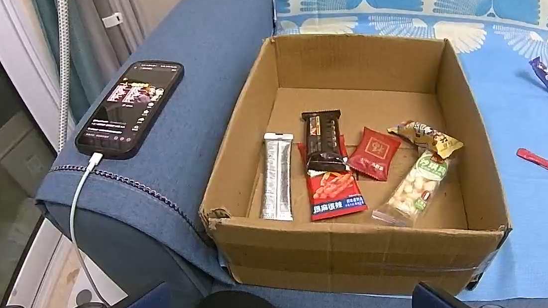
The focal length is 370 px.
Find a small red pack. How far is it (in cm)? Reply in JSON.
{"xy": [376, 150], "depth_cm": 48.4}
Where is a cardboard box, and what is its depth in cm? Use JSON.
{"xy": [383, 82], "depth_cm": 57.5}
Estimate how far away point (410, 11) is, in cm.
74.1
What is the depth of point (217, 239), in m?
0.35
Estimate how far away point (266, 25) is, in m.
0.69
